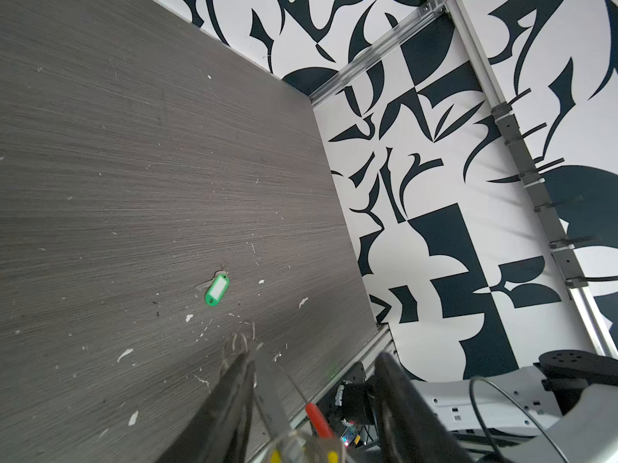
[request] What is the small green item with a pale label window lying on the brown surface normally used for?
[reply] Labelling keys
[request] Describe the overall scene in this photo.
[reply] A wrist camera looks over a brown wood-grain surface scattered with small pale flecks, with a small green tag lying on it. Dark gripper fingers reach in from the bottom edge, and part of a white robot arm is at the lower right. Behind the surface are metal rails and a backdrop with a bold dark and white abstract pattern.
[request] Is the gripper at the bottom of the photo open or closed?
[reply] The gripper is open, with a clear gap between its dark fingers.
[request] Is the green key @ (217, 289) nearer the camera than the table @ (92, 159), or is it the reverse?
[reply] table
[request] what is distance of pixel (544, 377) to the camera
[metres] Just the number.
[reply] 0.356
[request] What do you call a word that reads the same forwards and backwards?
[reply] A palindrome
[request] Quick one: depth of pixel (36, 63) (metres)? Just the number.
[reply] 0.294
